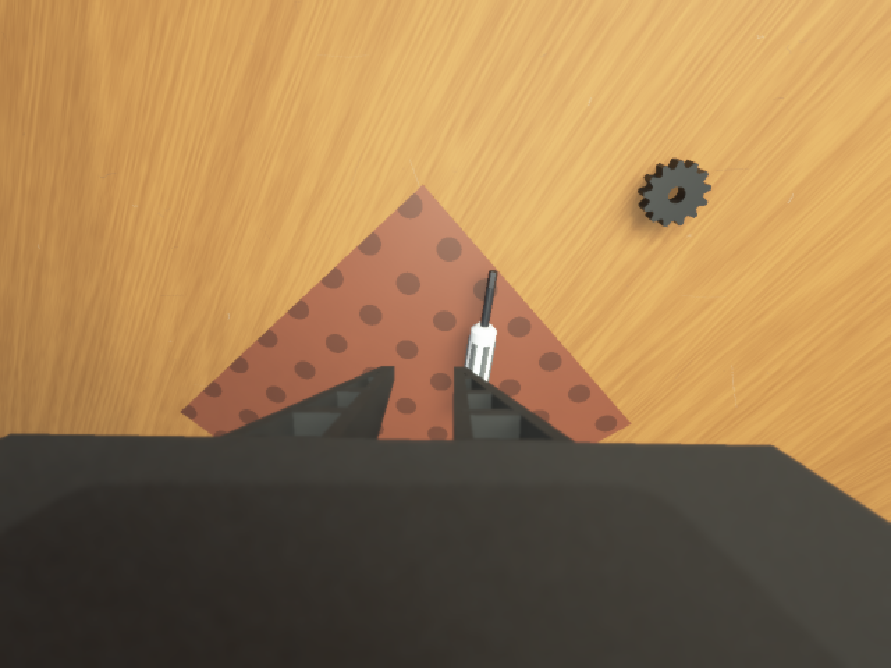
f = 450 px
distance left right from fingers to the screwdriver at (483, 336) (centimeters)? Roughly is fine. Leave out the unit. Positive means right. +3
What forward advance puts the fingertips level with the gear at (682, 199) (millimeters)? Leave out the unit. 92
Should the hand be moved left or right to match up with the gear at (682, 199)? right
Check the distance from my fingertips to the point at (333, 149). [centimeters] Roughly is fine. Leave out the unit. 15
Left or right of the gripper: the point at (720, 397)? right
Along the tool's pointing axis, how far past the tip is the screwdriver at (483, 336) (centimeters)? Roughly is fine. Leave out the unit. 11
